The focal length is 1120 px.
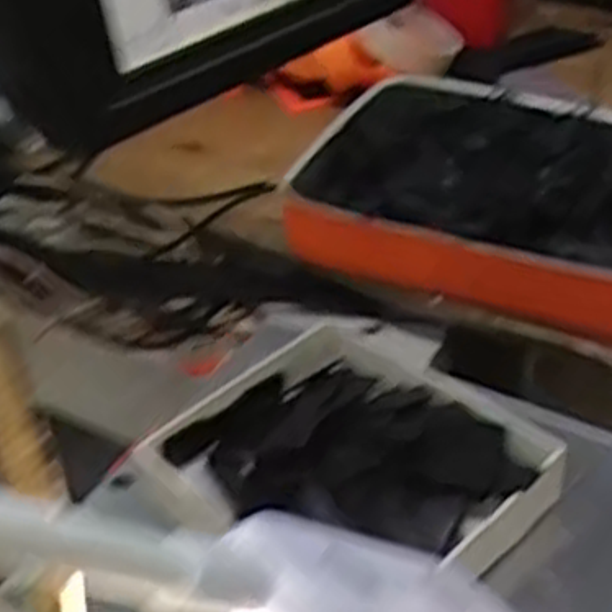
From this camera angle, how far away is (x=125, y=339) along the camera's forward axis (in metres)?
0.682

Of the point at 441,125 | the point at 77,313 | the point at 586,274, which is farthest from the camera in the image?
the point at 441,125

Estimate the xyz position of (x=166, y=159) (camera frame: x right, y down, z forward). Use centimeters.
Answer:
(-10.4, -10.9, 83.1)

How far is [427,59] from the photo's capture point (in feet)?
2.906

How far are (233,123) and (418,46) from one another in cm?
16.4

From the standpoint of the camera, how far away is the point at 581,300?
0.627 meters

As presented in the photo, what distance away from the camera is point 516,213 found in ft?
2.246

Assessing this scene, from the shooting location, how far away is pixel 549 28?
0.989 meters

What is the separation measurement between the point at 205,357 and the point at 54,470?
0.519 m

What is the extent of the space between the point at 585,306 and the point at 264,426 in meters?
0.223

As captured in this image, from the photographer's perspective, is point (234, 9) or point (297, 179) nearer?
point (234, 9)

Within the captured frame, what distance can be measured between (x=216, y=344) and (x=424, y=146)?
19.0 cm

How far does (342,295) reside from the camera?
0.724 m

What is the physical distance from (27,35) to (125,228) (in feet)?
1.471

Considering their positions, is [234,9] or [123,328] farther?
[123,328]

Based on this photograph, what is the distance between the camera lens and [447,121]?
0.767 m

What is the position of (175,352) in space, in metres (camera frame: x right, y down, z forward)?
(-0.080, 0.028, 0.699)

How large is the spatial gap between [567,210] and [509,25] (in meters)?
0.360

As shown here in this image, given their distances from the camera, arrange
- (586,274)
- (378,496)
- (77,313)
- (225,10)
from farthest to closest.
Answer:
(77,313)
(586,274)
(378,496)
(225,10)

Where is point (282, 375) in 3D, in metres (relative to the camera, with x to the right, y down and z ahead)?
(-0.011, 0.031, 0.512)

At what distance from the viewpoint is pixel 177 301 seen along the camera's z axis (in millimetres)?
736

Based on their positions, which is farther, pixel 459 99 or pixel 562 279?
pixel 459 99

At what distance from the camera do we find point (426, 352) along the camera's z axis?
69.5cm
